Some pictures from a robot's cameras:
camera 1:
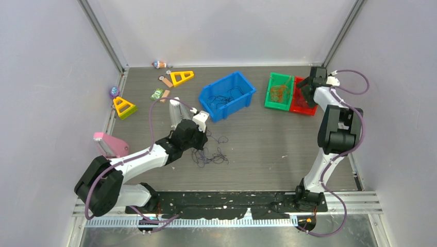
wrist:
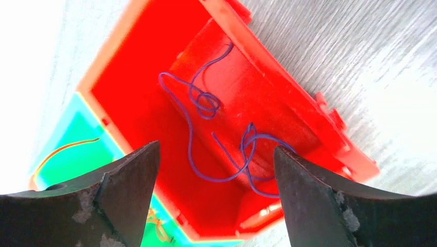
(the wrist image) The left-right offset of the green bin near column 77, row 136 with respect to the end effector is 4.5 inches to the left.
